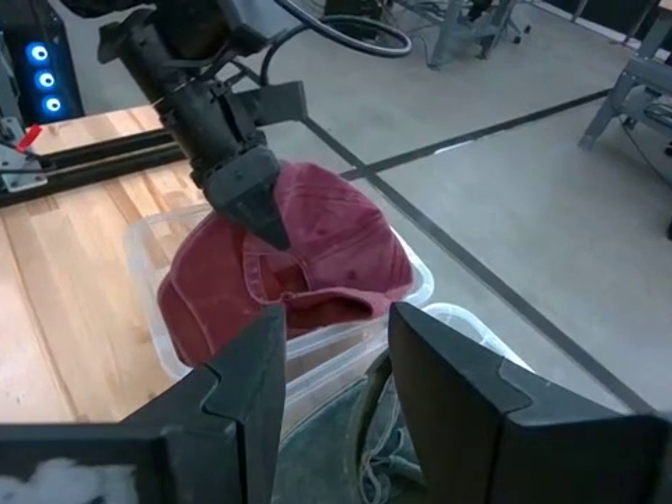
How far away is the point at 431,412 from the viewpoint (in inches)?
3.24

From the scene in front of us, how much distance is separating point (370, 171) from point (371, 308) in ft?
6.616

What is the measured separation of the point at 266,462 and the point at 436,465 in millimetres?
30

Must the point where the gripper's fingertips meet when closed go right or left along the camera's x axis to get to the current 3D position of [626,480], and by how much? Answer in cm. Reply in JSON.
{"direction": "right", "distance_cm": 2.2}

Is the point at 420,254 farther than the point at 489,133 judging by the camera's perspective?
No

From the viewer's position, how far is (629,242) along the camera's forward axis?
7.382 feet

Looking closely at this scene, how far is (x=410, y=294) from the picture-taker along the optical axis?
0.392 metres

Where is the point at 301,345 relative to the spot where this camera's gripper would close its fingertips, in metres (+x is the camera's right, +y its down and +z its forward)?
(-0.031, 0.056, 0.255)

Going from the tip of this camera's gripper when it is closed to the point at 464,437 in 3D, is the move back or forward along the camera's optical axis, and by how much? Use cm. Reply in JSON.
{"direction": "back", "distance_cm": 3.9}

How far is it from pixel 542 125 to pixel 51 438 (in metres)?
3.330

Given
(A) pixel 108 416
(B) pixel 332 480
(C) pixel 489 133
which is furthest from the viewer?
(C) pixel 489 133

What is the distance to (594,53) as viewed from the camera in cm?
409.4

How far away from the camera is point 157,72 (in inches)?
12.43

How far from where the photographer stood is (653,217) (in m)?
2.426

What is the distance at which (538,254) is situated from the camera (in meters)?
2.082

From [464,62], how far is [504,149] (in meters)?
1.181

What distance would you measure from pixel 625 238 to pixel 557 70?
199.8 cm

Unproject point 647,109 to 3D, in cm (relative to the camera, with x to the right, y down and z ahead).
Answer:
(180.8, -82.7, 275.7)

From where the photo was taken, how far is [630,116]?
277.7 centimetres

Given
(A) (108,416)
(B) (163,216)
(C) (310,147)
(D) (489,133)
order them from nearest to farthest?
(A) (108,416) < (B) (163,216) < (C) (310,147) < (D) (489,133)

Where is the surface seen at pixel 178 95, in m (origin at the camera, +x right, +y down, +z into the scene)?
(-0.115, -0.113, 0.322)

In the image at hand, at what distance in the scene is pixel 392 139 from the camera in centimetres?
256.4

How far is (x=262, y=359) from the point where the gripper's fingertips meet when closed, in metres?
0.038

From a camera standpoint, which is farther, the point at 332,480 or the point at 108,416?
the point at 108,416

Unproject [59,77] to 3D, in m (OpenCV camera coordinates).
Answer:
(-1.181, -0.744, 1.850)

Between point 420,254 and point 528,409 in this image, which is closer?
point 528,409

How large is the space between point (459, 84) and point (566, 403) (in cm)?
346.1
